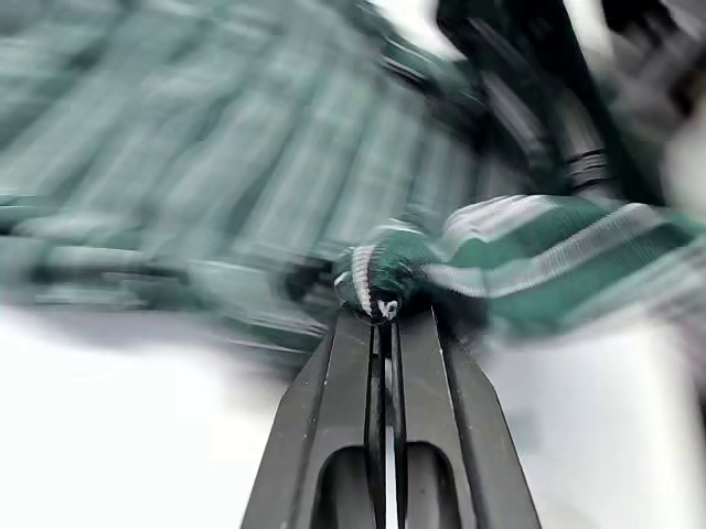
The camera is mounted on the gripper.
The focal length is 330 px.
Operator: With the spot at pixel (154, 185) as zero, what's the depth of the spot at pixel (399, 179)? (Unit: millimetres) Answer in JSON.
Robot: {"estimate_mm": 51}
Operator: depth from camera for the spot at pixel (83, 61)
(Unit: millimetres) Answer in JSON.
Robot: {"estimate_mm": 171}
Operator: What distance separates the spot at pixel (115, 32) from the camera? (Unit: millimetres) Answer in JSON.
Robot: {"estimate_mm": 191}
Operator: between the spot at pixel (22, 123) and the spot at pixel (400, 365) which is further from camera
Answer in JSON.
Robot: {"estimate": "spot at pixel (22, 123)"}
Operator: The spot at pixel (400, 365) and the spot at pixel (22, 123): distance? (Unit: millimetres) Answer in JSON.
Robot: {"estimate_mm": 196}
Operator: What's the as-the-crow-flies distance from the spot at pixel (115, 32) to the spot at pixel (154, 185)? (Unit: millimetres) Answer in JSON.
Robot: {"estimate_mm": 117}
